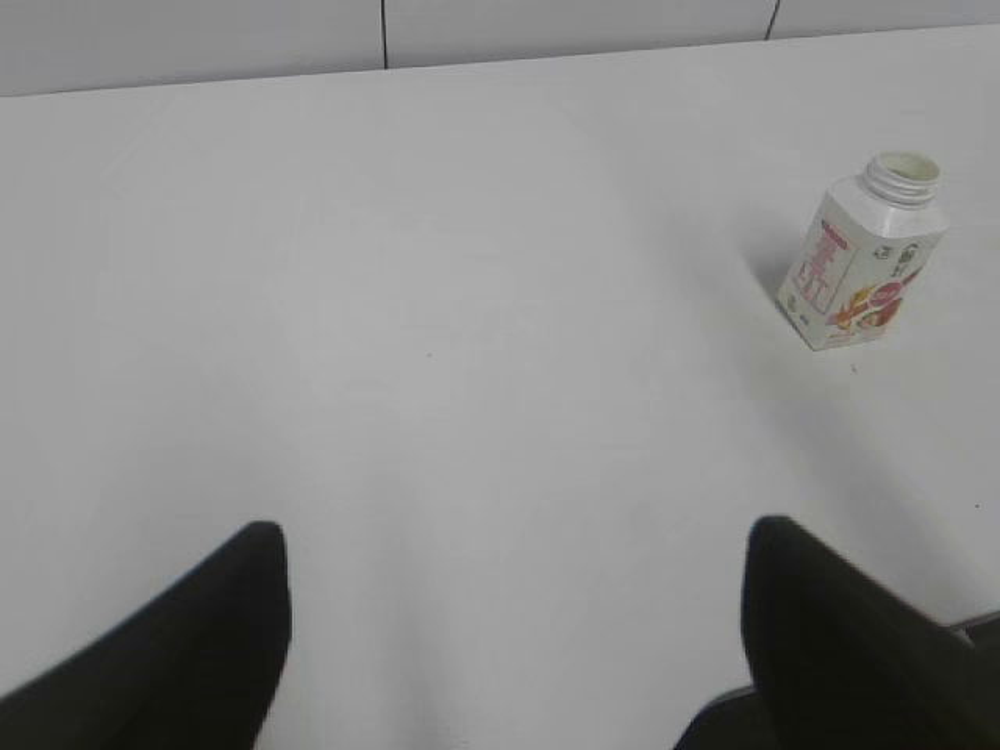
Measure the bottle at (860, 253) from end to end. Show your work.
Physical span ≈ 12.5 cm
Endpoints: (808, 344), (918, 155)
Apparent span = √((918 - 808)² + (344 - 155)²) = 219 px
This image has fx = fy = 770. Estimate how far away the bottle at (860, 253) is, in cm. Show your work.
Distance = focal length × physical span / apparent span = 770 × 12.5 / 219 = 43.9 cm
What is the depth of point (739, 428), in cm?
44.4
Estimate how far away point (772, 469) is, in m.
0.43
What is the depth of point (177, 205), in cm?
54.4
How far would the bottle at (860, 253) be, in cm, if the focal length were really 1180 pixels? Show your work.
Distance = focal length × physical span / apparent span = 1180 × 12.5 / 219 = 67.4 cm
